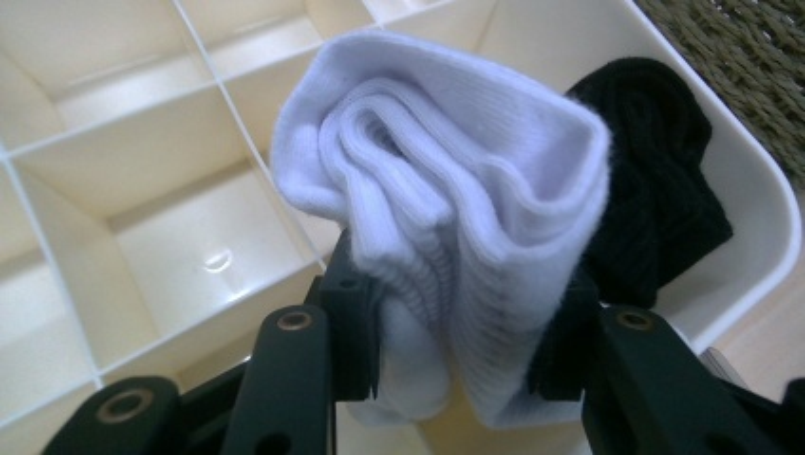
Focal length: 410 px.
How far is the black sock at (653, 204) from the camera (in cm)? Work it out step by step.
Actual size ≈ 6.6 cm
Endpoints: (640, 58), (661, 286)
Size in the image = sqrt((661 - 640)^2 + (286 - 58)^2) = 229 px
Depth = focal length * actual size / size in the image = 410 * 6.6 / 229 = 11.8 cm
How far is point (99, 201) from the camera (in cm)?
14.0
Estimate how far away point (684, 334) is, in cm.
9.7
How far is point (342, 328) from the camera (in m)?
0.074
